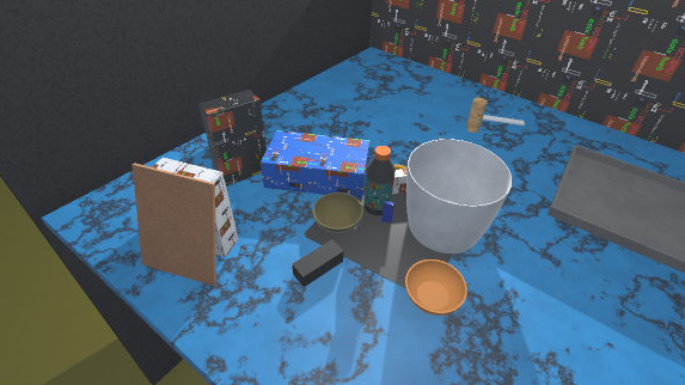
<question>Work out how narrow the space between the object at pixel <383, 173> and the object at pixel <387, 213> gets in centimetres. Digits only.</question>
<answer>1.1</answer>
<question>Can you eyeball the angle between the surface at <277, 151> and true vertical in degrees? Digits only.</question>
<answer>90</answer>
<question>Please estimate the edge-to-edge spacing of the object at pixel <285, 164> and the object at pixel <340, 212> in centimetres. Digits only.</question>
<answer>2.3</answer>
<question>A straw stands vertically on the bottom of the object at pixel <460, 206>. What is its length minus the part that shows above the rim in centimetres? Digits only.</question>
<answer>14.5</answer>
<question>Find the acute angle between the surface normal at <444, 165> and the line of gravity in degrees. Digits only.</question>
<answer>83</answer>
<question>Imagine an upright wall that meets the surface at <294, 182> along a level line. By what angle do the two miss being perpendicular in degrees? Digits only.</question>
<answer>90</answer>
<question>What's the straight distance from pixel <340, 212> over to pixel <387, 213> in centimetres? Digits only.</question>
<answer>10.1</answer>
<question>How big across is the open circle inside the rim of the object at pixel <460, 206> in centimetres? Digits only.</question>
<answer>18.2</answer>
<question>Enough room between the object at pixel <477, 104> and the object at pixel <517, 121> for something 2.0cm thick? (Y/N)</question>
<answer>Y</answer>
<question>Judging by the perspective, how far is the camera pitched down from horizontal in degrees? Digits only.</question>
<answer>44</answer>
